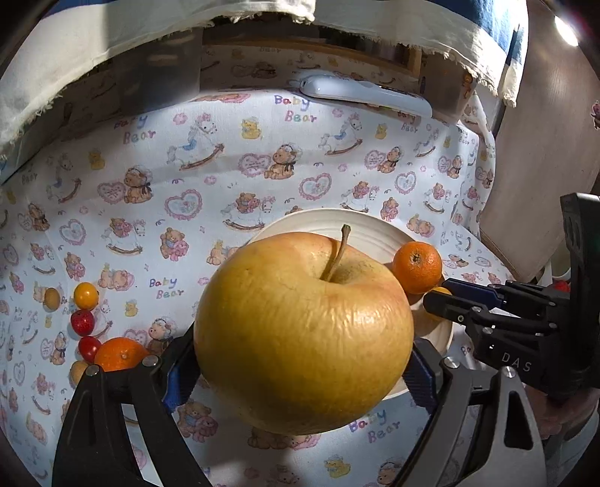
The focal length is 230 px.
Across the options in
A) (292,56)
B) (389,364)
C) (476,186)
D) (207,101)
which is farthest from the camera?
(476,186)

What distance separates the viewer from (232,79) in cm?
19.7

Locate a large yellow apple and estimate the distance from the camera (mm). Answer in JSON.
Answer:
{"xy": [304, 330], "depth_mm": 60}

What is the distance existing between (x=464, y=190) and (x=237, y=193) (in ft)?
1.228

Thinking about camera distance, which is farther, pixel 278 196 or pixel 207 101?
pixel 278 196

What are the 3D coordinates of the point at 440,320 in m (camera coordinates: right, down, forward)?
(0.128, 0.063, 0.173)

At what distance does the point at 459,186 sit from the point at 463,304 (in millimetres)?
248

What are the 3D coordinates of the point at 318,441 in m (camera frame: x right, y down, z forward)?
(0.013, 0.132, 0.117)

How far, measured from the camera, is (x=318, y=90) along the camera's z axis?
0.158 m

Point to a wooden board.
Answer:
(544, 169)

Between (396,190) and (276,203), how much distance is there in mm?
161

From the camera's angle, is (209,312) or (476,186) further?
(476,186)

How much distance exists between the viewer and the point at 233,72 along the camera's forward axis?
0.652 feet

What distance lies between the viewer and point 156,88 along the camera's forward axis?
0.396 ft

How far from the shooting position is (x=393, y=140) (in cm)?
21.9

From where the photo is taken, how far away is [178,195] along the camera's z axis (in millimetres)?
183

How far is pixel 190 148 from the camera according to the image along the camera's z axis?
15.4 centimetres

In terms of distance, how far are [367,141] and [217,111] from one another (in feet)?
0.481

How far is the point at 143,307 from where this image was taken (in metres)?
0.173

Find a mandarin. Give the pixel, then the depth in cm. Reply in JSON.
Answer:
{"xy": [120, 354], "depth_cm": 10.7}
